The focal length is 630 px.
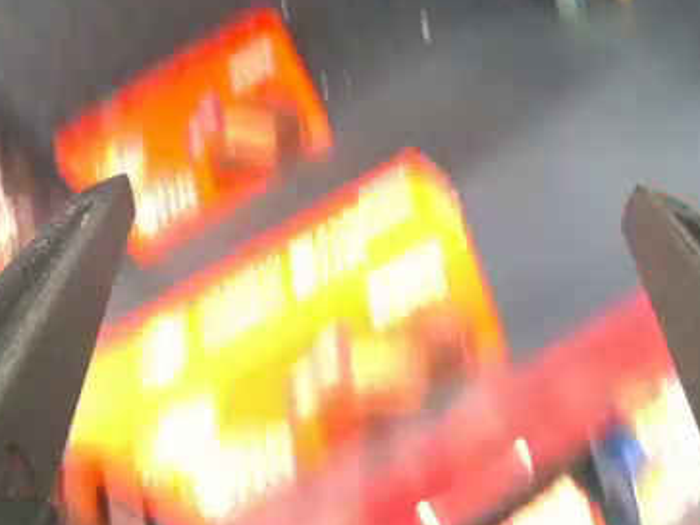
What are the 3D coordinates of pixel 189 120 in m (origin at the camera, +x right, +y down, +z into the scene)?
(-0.113, -0.100, 0.437)

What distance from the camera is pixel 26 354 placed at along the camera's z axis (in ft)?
0.242

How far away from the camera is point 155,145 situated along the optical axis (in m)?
0.436

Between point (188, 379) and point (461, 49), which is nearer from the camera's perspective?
point (188, 379)

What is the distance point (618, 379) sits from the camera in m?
0.313

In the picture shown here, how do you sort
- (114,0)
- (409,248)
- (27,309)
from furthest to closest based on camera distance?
(114,0)
(409,248)
(27,309)

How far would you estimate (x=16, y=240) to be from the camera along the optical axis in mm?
430

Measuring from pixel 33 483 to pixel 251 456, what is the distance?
220 mm

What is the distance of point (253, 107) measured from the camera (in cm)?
45.1

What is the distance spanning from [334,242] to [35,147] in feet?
0.978

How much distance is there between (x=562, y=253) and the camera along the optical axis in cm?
34.2

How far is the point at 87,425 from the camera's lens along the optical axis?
0.830 ft

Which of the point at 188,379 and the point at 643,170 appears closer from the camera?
the point at 188,379

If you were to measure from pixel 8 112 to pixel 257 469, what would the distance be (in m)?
0.309

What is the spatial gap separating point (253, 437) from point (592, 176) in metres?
0.242

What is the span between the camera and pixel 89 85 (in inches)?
17.31

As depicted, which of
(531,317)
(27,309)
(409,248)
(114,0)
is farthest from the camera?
(114,0)

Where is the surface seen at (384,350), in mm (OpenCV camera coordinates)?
(15, 38, 276)

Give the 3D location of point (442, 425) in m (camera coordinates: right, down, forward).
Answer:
(0.043, 0.076, 0.298)

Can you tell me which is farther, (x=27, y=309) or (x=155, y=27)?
(x=155, y=27)

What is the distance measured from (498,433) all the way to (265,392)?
11.6cm

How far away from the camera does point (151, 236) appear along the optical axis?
473mm

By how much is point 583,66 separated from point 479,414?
10.51 inches
